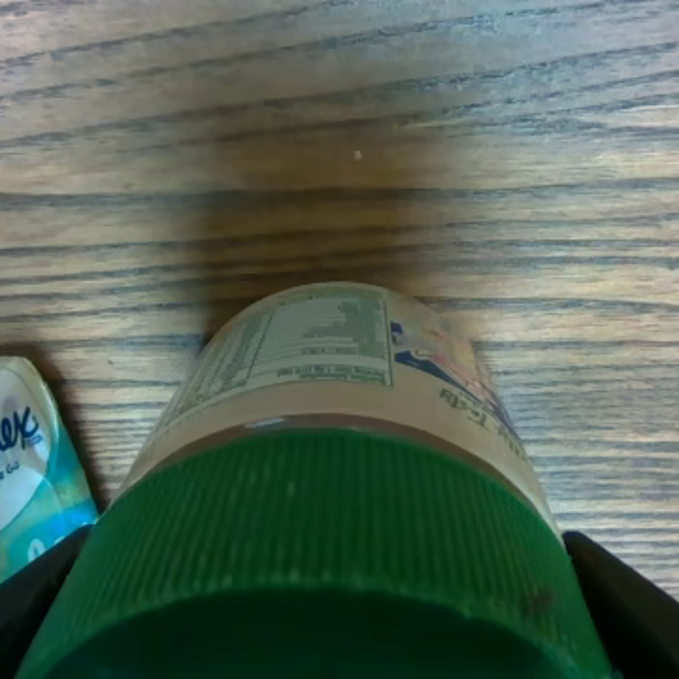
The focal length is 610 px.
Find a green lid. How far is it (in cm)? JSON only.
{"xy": [321, 553], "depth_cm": 5.8}
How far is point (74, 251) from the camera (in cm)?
12.5
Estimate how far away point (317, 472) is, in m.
0.067
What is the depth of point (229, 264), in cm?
12.6
